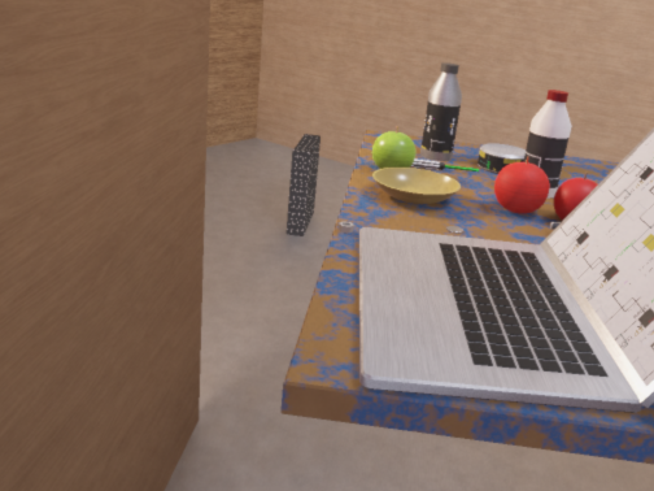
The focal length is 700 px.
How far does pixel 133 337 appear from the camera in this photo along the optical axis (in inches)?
45.20

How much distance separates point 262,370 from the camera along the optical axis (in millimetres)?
1906

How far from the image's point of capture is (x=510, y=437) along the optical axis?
52.6cm

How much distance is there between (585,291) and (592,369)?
138mm

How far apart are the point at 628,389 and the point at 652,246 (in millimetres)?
161

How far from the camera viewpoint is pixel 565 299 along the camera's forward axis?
2.261 feet

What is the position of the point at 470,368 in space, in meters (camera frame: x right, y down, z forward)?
(0.114, 0.097, 0.551)

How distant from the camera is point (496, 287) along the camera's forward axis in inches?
27.47

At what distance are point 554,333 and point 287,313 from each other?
164.4 centimetres

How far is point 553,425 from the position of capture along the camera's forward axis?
20.40 inches

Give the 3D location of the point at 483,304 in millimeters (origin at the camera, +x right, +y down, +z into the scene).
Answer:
(149, 56, 661)

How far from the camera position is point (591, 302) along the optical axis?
66.4cm

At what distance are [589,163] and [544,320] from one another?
76.3 cm

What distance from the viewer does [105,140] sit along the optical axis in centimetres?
94.4

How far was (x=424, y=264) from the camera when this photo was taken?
0.740m

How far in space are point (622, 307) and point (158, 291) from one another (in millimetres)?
846

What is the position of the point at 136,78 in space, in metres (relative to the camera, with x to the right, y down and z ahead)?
(-0.269, -0.237, 1.024)
